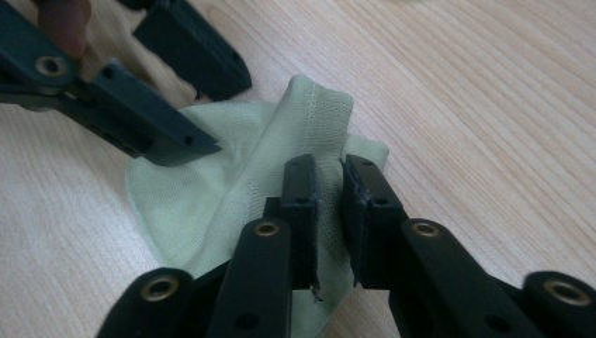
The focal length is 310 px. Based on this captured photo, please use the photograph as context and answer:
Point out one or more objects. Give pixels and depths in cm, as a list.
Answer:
- pale green sock (211, 190): 11.2 cm

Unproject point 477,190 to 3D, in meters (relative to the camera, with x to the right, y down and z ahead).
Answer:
(0.073, 0.009, 0.123)

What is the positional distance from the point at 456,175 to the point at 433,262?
0.078 meters

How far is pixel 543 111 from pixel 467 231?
7.3 cm

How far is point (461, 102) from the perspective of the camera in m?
0.138

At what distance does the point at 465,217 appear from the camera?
0.118 m

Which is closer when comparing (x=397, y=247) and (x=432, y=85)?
(x=397, y=247)

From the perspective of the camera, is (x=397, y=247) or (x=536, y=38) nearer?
(x=397, y=247)

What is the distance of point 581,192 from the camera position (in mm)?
126

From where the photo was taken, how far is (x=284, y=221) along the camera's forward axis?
0.071 metres

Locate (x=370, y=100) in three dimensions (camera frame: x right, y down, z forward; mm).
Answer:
(32, -30, 135)

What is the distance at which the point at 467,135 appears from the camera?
0.132 metres

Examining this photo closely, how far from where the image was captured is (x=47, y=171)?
11.4 cm

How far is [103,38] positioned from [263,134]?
0.328 feet

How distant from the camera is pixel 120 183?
4.47 inches

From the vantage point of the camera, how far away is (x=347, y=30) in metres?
0.148

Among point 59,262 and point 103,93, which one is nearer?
point 103,93

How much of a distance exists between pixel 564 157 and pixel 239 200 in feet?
0.458
